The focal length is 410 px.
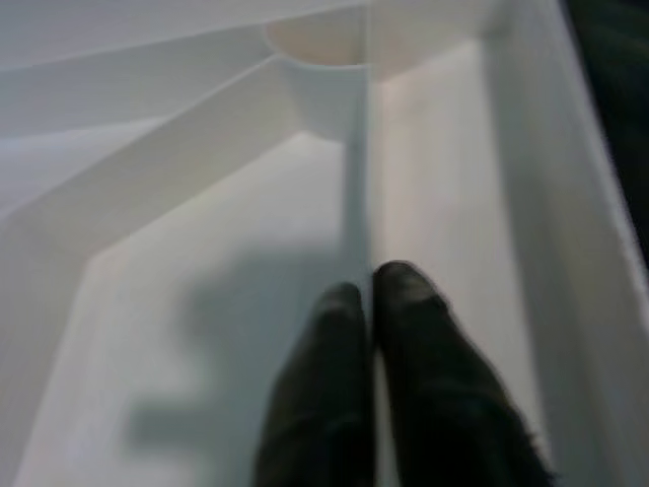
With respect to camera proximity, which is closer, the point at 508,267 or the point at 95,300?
the point at 508,267

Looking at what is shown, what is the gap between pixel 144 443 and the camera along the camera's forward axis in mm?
134

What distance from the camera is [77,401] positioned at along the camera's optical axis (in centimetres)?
15.0

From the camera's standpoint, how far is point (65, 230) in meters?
0.173

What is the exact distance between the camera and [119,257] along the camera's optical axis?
0.175 meters

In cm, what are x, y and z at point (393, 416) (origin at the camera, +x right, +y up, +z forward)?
(1.1, -2.9, 7.0)

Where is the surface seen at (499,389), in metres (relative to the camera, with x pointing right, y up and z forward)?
(0.027, -0.023, 0.065)

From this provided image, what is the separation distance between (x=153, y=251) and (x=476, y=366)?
14.3 centimetres

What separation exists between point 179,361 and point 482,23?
16.3 cm

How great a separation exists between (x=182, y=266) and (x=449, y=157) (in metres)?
0.108

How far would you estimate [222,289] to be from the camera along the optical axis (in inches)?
5.84

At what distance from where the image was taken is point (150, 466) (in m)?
0.130

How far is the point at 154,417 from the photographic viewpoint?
137mm

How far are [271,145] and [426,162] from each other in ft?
0.208

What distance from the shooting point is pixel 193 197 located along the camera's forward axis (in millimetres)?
174

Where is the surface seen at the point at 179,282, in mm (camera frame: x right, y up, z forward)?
(-58, -14, 157)

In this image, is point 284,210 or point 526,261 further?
point 284,210

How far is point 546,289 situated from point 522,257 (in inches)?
0.46

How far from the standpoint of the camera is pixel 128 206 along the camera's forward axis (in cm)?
17.1

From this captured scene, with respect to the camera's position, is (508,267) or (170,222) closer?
(508,267)

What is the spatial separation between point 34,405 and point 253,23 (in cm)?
16.5
